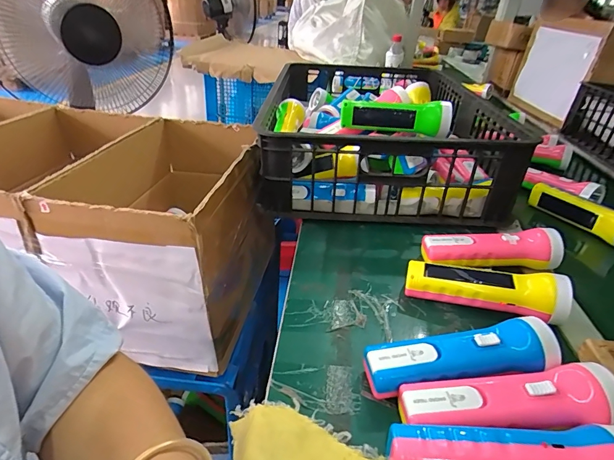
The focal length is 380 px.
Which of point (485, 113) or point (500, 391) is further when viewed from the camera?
point (485, 113)

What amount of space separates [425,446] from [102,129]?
77.0 cm

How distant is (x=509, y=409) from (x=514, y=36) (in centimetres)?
126.9

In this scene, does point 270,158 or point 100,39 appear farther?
point 100,39

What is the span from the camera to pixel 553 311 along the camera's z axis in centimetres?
38.3

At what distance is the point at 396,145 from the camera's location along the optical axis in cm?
50.2

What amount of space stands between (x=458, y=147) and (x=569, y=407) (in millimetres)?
329

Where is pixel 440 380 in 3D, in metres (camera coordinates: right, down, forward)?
(0.110, 0.124, 0.314)

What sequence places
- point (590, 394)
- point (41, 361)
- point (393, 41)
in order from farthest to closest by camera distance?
point (393, 41), point (590, 394), point (41, 361)

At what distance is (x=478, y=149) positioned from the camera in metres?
0.525

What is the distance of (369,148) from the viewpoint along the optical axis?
0.511m

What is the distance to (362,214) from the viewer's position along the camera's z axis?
582 mm

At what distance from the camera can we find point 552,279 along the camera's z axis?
39.6cm

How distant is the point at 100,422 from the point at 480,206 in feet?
1.731

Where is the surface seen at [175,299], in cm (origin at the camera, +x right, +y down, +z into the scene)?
(-16.4, 8.6, 47.2)

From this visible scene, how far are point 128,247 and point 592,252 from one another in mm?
664

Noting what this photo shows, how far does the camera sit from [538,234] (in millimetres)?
479

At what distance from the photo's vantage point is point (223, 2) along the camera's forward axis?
195.7 centimetres

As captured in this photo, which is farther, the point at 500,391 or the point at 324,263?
the point at 324,263

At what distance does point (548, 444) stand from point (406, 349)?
114mm

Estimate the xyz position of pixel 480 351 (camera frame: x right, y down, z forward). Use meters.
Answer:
(0.150, 0.105, 0.328)

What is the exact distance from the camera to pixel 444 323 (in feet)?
1.338

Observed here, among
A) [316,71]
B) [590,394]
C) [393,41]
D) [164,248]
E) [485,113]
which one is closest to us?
[590,394]
